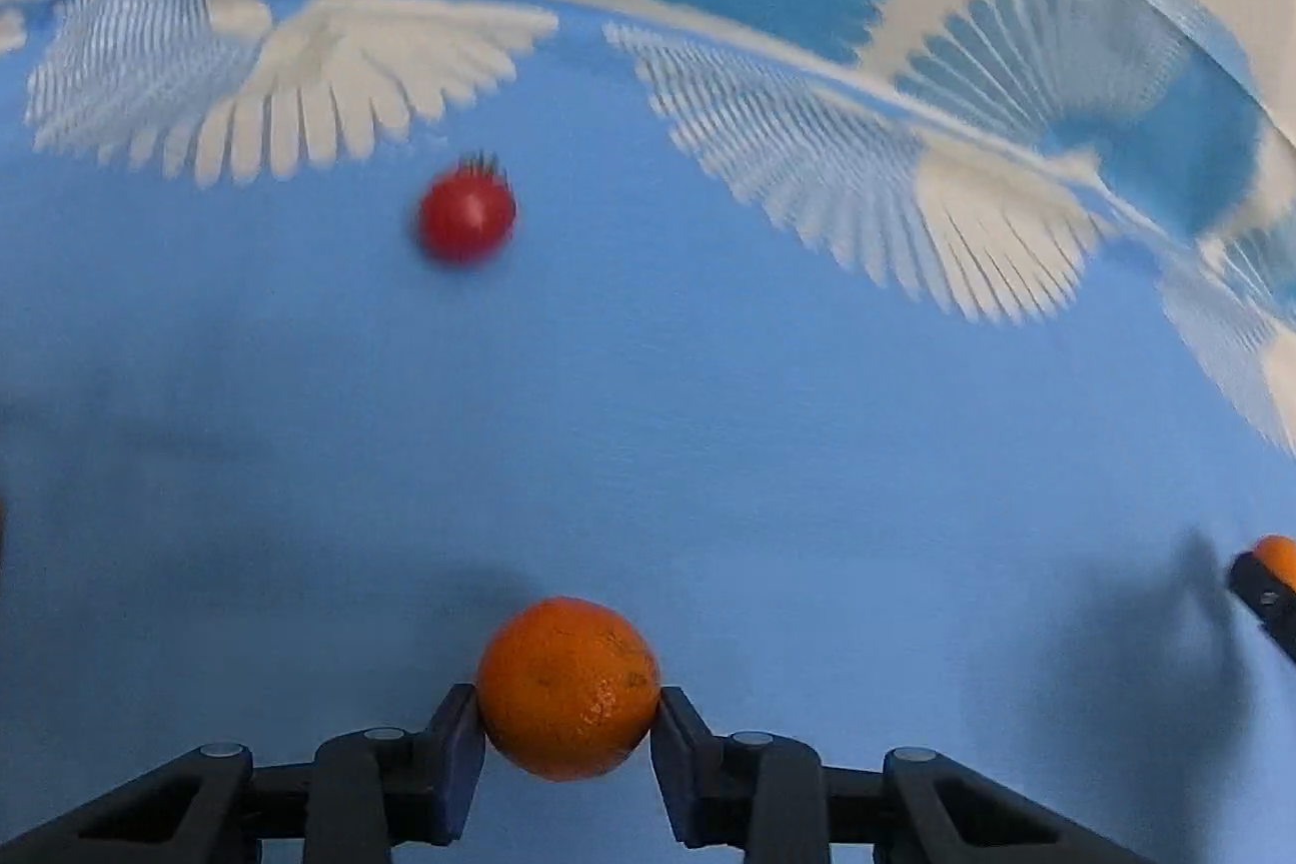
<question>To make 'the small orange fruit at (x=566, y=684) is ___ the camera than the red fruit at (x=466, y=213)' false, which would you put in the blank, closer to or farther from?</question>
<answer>Farther from</answer>
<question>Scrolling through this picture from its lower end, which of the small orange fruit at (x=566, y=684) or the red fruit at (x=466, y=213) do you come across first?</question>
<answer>The small orange fruit</answer>
